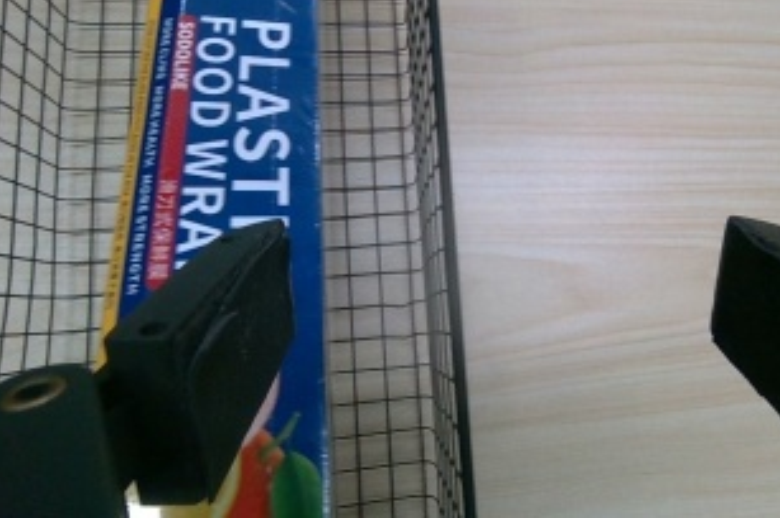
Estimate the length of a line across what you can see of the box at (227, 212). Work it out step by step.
Physical size ≈ 4.8 cm
Edge pixels: (120, 215), (318, 211)
Size in the image = sqrt((318 - 120)^2 + (215 - 211)^2) = 198 px
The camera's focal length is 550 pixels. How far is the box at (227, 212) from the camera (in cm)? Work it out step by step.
Distance = focal length * physical size / size in the image = 550 * 4.8 / 198 = 13.3 cm
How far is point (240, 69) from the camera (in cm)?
15.5
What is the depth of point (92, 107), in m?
0.23
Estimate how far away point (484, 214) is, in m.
0.25
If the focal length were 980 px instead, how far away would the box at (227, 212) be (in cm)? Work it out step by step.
Distance = focal length * physical size / size in the image = 980 * 4.8 / 198 = 23.8 cm
